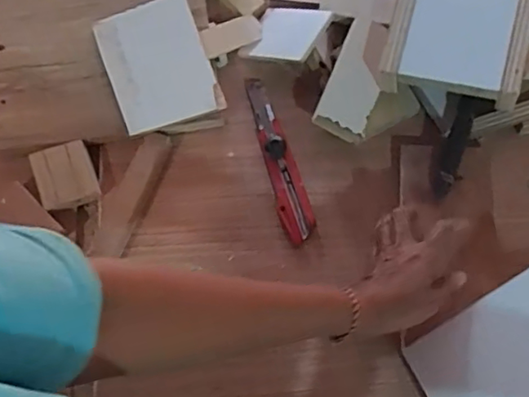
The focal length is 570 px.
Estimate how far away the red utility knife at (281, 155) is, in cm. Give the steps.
Edge pixels: (251, 79), (305, 242)
Physical span across the line of sight ≈ 17.5 cm
Span in pixels = sqrt((305 - 251)^2 + (242 - 79)^2) = 172 px
Depth = focal length * physical span / span in pixels = 570 * 17.5 / 172 = 58.0 cm
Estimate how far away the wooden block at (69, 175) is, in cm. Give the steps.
Edge pixels: (57, 144), (75, 209)
Physical span across the line of sight ≈ 6.6 cm
Span in pixels = sqrt((75 - 57)^2 + (209 - 144)^2) = 67 px
Depth = focal length * physical span / span in pixels = 570 * 6.6 / 67 = 56.1 cm
